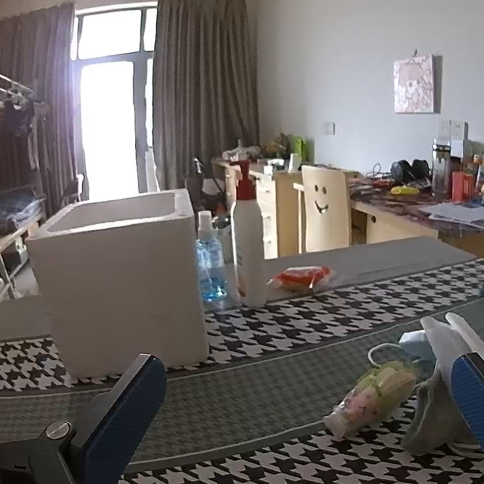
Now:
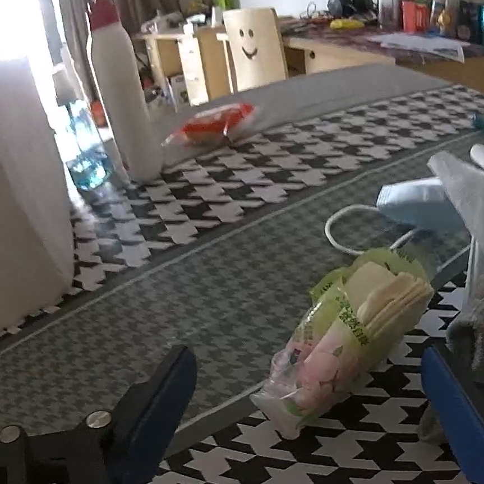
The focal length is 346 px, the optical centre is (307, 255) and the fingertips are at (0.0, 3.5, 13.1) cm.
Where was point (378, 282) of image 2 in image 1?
[390, 373]
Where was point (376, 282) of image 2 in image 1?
[389, 373]
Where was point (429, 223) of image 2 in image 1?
[426, 355]
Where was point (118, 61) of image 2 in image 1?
[255, 228]
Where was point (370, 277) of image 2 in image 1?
[387, 372]
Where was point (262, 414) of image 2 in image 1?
[324, 431]
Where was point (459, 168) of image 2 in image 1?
[434, 324]
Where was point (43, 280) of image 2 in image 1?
[193, 350]
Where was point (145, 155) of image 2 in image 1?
[259, 291]
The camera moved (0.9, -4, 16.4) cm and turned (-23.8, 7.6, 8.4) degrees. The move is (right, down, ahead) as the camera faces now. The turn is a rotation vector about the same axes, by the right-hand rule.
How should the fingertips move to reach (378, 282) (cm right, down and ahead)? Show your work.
Match in image 1: (390, 373)
Lens distortion: too large to triangulate
Depth ≈ 13.3 cm
Right of the camera = (x - centre x) × depth / focal length = (378 - 307) × 13.3 / 346 = 2.7 cm
Down from the camera = (y - centre y) × depth / focal length = (282 - 255) × 13.3 / 346 = 1.0 cm
Offset = (right, down, depth) - fingertips = (2.7, 1.0, 13.3) - (0.0, 3.5, 13.1) = (2.7, -2.5, 0.2) cm
Between the fingers? no
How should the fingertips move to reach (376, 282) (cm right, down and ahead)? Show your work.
Match in image 1: (389, 373)
Lens distortion: too large to triangulate
Depth ≈ 13.3 cm
Right of the camera = (x - centre x) × depth / focal length = (376 - 307) × 13.3 / 346 = 2.7 cm
Down from the camera = (y - centre y) × depth / focal length = (282 - 255) × 13.3 / 346 = 1.0 cm
Offset = (right, down, depth) - fingertips = (2.7, 1.0, 13.3) - (0.0, 3.5, 13.1) = (2.7, -2.5, 0.2) cm
Between the fingers? no
